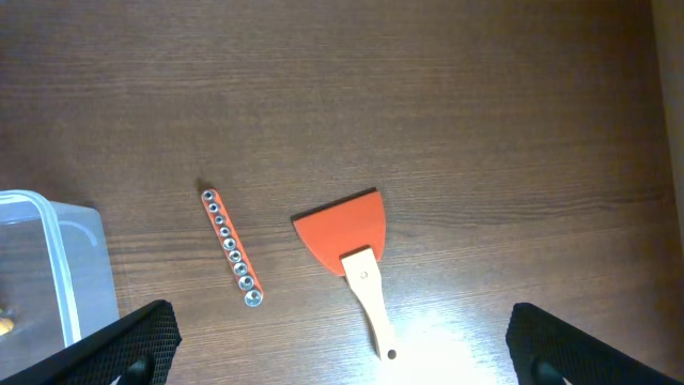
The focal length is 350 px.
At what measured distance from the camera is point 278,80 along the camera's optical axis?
370 millimetres

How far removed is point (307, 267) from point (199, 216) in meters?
0.121

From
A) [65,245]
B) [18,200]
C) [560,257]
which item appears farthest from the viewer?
[560,257]

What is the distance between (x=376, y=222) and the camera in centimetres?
37.4

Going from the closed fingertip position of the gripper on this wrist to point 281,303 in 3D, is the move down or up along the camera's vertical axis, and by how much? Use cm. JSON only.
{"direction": "down", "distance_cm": 8.0}

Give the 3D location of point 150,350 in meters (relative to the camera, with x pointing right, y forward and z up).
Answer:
(-0.045, 0.083, -0.038)

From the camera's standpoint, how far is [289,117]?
369 mm

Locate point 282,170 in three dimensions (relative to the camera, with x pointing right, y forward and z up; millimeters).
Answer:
(-59, 364, 22)

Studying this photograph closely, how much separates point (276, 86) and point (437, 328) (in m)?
0.319

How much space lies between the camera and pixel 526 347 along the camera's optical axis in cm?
8.6

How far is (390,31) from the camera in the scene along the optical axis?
15.71 inches

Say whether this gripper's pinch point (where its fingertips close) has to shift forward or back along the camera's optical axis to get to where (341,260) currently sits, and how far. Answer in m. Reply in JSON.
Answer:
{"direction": "forward", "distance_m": 0.264}

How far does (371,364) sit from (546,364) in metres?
0.325

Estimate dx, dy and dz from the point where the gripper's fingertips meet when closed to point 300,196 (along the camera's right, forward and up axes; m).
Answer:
(-0.040, 0.271, 0.030)

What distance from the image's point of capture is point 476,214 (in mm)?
404

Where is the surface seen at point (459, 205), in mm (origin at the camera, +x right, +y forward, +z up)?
(139, 401, -17)

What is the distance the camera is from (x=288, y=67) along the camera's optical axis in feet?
1.222

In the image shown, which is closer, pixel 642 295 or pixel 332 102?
pixel 332 102

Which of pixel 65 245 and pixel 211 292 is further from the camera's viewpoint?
pixel 211 292

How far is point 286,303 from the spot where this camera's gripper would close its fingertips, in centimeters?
27.8

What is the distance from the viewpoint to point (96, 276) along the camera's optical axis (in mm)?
299

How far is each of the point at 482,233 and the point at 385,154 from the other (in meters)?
0.148

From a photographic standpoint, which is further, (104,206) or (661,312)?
(661,312)

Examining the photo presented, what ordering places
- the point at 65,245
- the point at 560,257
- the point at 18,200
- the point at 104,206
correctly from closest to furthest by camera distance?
the point at 18,200
the point at 65,245
the point at 104,206
the point at 560,257

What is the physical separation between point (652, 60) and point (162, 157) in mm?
636

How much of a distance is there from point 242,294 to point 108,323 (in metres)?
0.116

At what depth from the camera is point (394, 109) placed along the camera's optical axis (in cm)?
39.4
